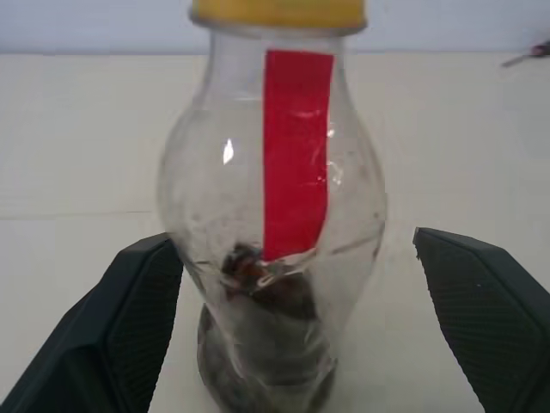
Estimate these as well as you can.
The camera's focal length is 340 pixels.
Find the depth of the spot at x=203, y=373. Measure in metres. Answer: 0.137
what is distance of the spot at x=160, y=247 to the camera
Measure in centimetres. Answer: 8.0
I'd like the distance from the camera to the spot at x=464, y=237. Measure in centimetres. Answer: 8.6
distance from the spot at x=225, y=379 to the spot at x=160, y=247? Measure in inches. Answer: 2.9
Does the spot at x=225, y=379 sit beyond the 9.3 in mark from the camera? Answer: no
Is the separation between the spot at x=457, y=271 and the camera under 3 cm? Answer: no
